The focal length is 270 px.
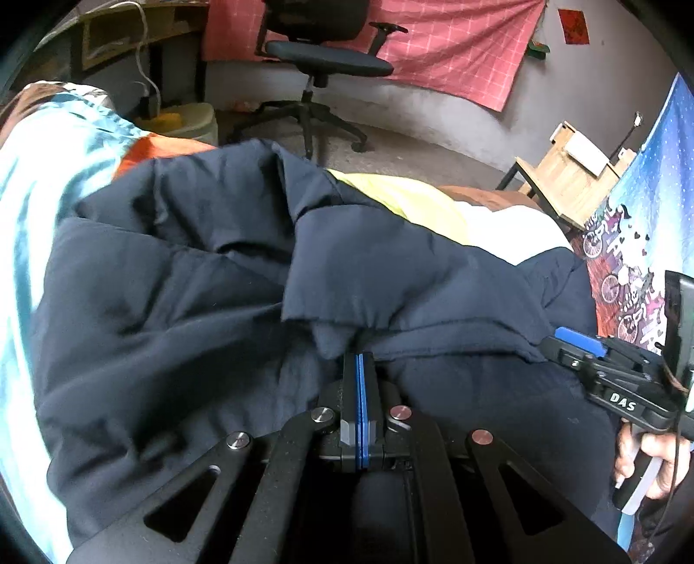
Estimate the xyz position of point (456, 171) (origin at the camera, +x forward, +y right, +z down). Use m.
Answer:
(1.423, 0.676, -0.749)

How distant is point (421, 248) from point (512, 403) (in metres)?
0.101

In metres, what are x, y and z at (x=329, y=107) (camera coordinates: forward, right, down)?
(1.228, -0.102, -1.037)

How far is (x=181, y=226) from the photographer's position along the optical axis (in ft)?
0.371

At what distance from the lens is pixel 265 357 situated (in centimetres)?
9.5

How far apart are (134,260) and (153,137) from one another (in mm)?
258

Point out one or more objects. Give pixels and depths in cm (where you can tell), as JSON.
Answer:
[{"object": "patchwork quilt", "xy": [44, 182]}, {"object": "patterned cloth", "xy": [629, 243]}, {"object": "large navy puffer jacket", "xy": [195, 282], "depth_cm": 9.4}]

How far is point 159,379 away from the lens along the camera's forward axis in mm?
67

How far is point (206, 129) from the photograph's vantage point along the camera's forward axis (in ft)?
1.648

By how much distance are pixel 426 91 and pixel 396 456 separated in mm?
1757

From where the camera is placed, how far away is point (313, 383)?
0.099m

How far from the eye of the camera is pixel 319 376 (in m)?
0.101

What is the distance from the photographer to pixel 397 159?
49.44 inches

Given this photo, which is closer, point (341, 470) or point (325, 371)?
point (341, 470)

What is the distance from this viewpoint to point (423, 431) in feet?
0.223

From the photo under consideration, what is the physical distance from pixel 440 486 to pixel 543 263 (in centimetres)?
28.3

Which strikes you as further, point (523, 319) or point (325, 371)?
point (523, 319)

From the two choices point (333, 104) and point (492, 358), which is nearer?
point (492, 358)
